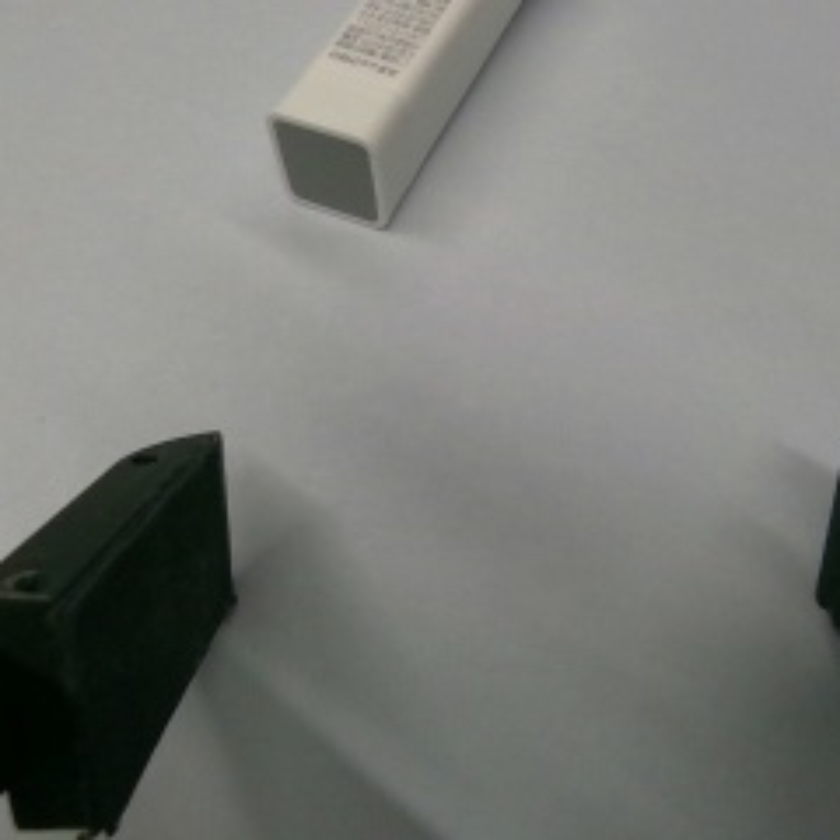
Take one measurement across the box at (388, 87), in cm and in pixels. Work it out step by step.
Actual size ≈ 2.3 cm
Edges: (327, 50), (446, 123)
Apparent size = sqrt((446 - 327)^2 + (123 - 50)^2) = 140 px
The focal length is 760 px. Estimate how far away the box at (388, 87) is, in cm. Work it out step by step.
Depth = focal length * actual size / apparent size = 760 * 2.3 / 140 = 12.5 cm
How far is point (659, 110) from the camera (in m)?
0.145
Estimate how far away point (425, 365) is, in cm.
11.7
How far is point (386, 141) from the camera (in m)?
0.118
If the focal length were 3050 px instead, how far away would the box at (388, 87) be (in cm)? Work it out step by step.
Depth = focal length * actual size / apparent size = 3050 * 2.3 / 140 = 50.1 cm
